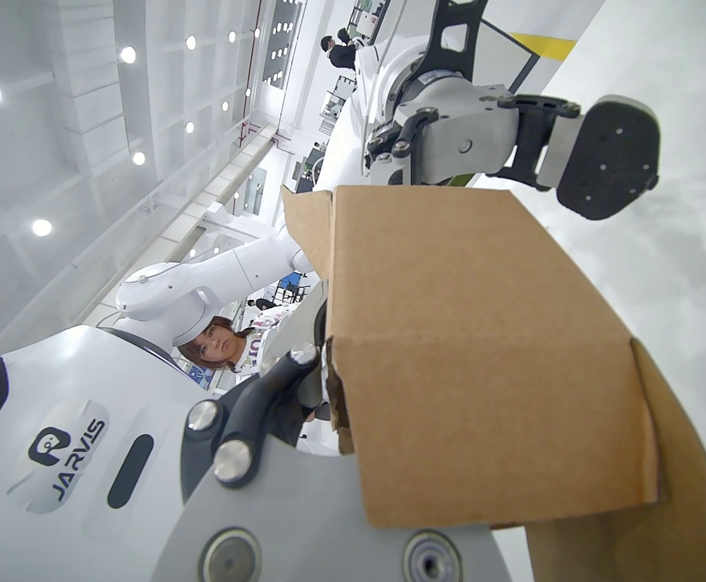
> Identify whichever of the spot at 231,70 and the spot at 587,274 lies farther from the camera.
The spot at 231,70.
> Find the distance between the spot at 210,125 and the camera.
5.8 m.
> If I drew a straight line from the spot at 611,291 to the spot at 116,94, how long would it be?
5.7 m.
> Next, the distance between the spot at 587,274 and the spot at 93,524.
0.6 m.
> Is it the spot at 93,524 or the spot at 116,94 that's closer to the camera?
The spot at 93,524.
